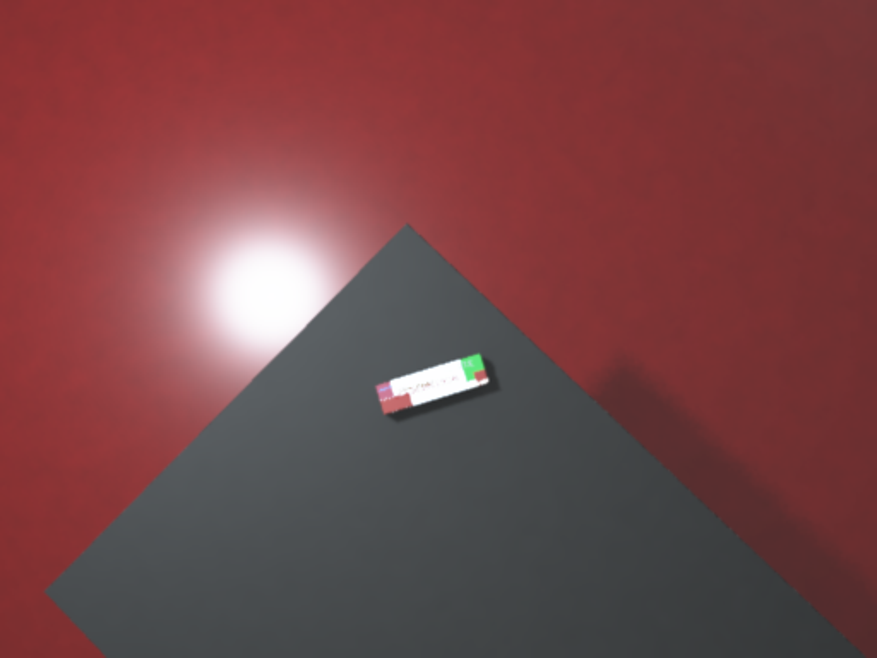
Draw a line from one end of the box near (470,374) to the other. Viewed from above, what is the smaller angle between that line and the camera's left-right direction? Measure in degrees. 17
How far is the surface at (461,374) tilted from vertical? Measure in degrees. 90
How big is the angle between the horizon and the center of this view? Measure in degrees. 84
